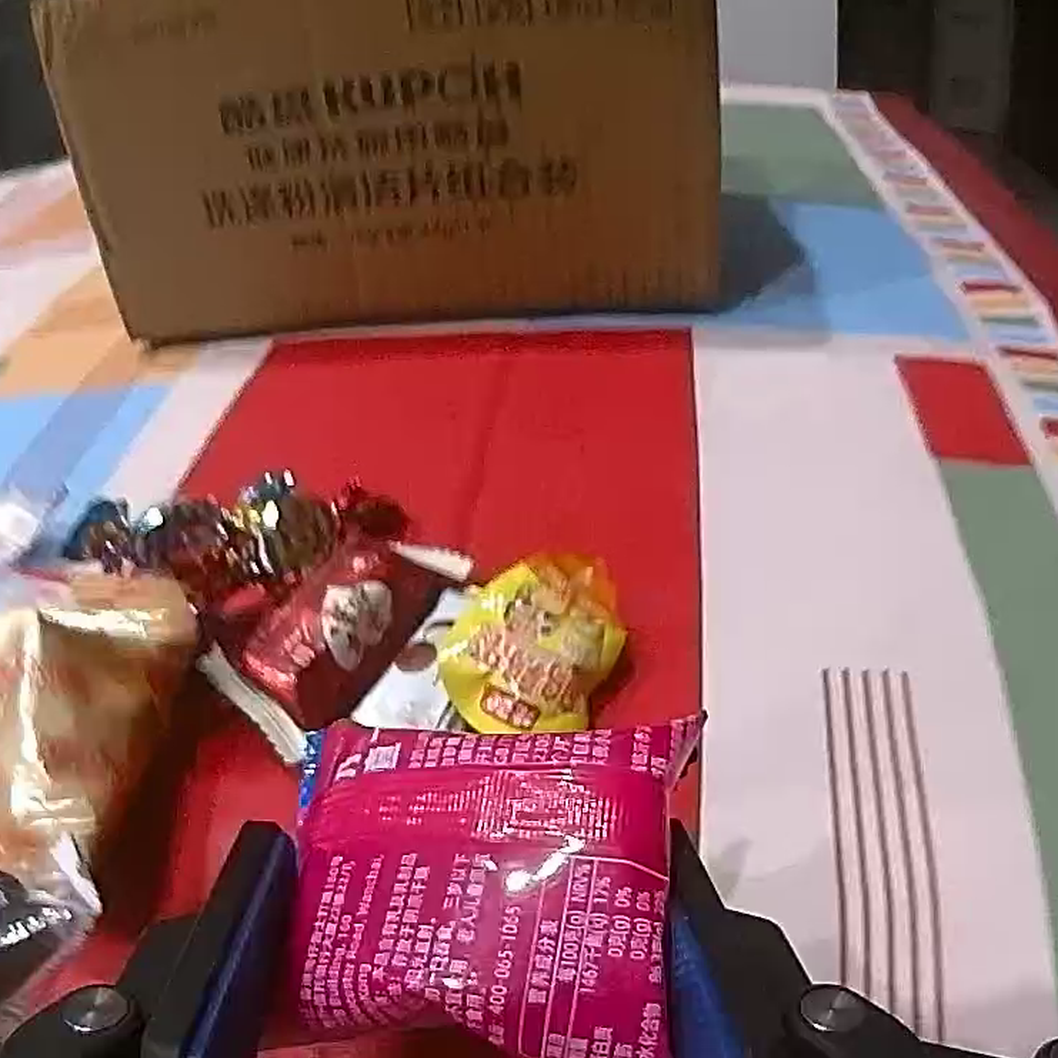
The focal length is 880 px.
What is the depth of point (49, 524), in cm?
25.6
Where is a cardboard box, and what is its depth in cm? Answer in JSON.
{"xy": [411, 106], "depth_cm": 25.3}
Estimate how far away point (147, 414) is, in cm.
30.3
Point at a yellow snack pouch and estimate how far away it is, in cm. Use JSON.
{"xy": [537, 634], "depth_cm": 17.9}
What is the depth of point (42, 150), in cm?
154.4
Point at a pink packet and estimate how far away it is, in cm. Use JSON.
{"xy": [474, 880], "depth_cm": 9.7}
